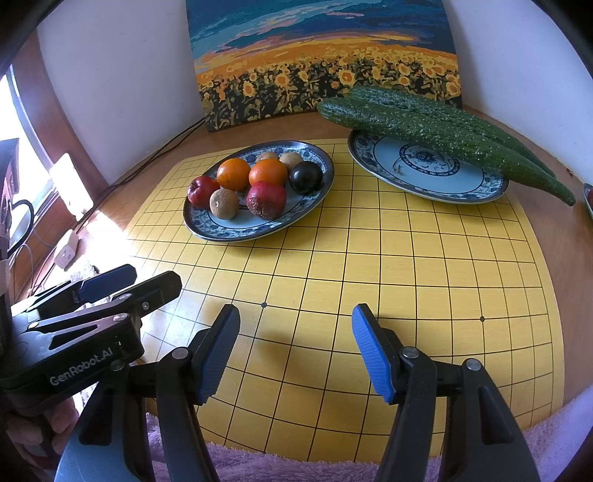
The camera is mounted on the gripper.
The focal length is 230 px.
the wrinkled red fruit at pixel (266,200) distance to camera: 0.162 m
distance from the wrinkled red fruit at pixel (266,200) to the red apple at pixel (202,191): 0.069 m
which nearer the red apple at pixel (202,191) vs the yellow grid board at pixel (370,259): the yellow grid board
sensor-to-dark plum at pixel (305,177) distance: 0.175 m
the fruit plate at pixel (237,230) camera distance: 0.181 m
distance the dark plum at pixel (305,177) to the oranges at pixel (233,174): 0.070 m
the oranges at pixel (233,174) z distance from camera: 0.196 m
front-most of the brown round fruit at pixel (224,203), the surface at (157,116): the brown round fruit at pixel (224,203)
